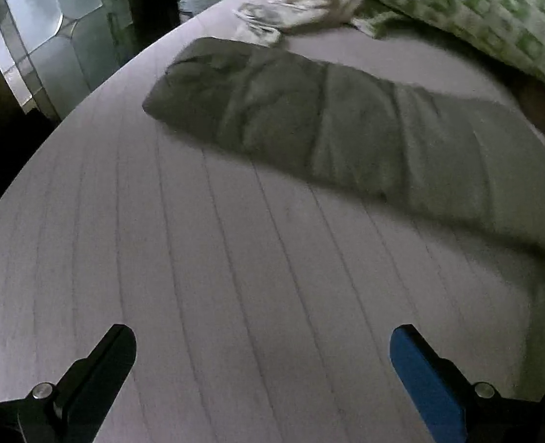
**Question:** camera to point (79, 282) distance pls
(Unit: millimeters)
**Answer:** Around 169 mm.

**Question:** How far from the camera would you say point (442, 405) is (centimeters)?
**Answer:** Roughly 6 cm from the viewpoint.

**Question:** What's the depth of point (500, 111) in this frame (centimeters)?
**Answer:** Roughly 21 cm from the viewpoint.

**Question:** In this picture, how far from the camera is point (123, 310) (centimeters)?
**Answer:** Its depth is about 16 cm.

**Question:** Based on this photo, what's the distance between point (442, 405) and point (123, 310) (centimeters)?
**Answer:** 17 cm or so.

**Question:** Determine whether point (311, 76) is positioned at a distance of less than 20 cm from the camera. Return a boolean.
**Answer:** False

